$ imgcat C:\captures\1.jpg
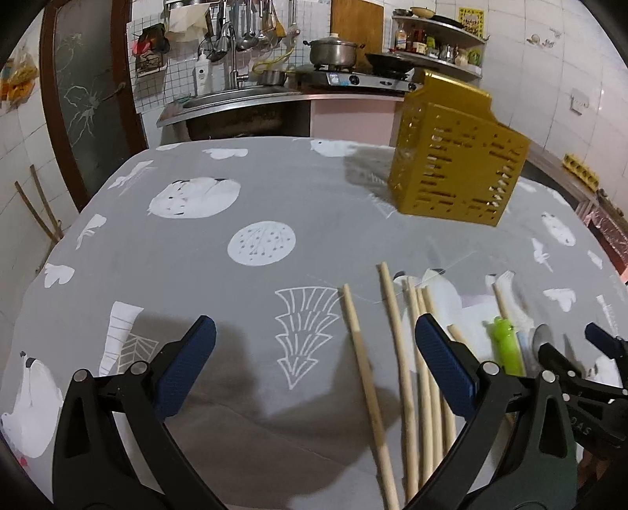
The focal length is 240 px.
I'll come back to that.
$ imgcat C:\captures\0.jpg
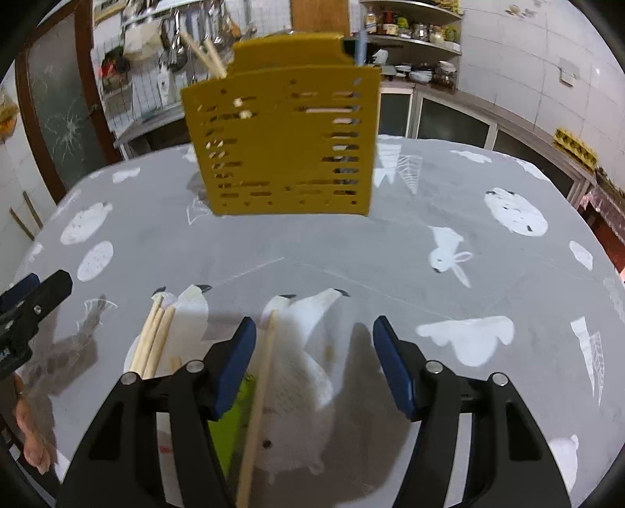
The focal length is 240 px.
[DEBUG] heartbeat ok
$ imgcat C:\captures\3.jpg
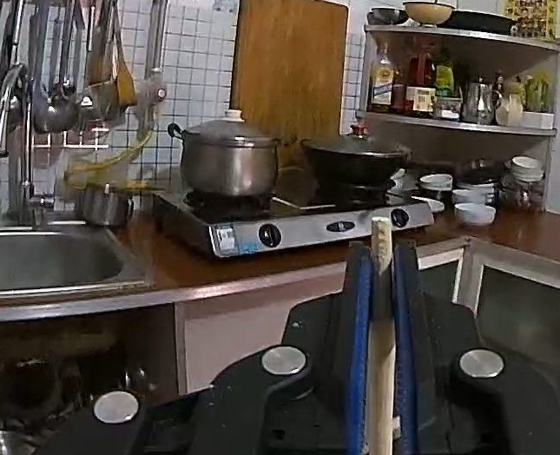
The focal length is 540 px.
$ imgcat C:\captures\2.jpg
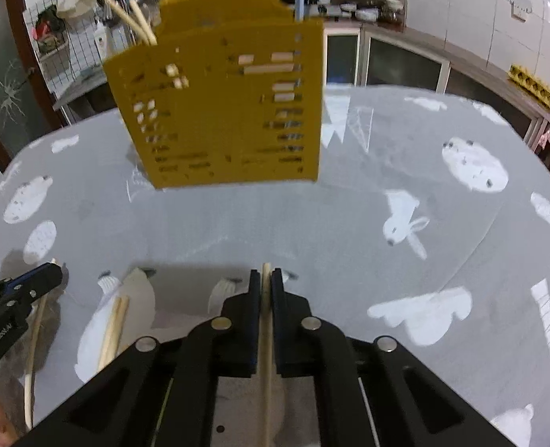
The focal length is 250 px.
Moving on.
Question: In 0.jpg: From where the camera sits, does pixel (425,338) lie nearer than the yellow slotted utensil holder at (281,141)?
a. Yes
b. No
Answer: a.

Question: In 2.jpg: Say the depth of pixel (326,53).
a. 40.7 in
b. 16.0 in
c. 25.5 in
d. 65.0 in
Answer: a.

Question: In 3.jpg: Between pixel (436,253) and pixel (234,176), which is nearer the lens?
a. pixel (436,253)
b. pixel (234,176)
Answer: b.

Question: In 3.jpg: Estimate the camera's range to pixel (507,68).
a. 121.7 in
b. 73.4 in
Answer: b.

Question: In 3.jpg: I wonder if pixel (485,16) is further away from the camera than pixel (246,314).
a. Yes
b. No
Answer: a.

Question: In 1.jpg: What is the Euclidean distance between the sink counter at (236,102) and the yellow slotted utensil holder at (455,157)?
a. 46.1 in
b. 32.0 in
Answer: b.

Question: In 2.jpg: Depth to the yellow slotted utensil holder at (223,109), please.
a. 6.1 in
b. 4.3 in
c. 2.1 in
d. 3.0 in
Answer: a.

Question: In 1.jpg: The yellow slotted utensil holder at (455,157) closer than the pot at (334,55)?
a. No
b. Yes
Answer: b.

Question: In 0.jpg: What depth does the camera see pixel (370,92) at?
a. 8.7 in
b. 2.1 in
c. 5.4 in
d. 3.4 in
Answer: c.

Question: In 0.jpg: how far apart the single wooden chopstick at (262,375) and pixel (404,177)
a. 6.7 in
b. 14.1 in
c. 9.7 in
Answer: c.

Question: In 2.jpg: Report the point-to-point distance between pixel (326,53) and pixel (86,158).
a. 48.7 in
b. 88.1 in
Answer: a.

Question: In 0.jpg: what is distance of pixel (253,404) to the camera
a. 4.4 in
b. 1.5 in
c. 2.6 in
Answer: a.

